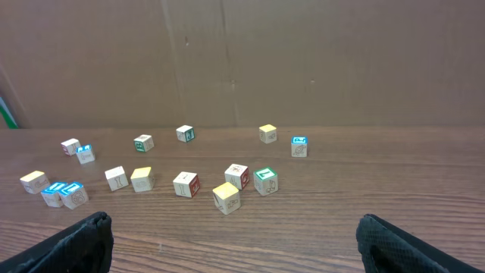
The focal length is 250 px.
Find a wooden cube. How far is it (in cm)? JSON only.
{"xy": [224, 192], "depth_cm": 36.2}
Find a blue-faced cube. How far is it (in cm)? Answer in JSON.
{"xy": [298, 140], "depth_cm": 48.0}
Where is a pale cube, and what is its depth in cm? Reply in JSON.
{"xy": [186, 181], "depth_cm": 40.1}
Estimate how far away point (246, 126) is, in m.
0.656
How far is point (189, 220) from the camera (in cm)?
35.9
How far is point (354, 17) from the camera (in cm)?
50.2
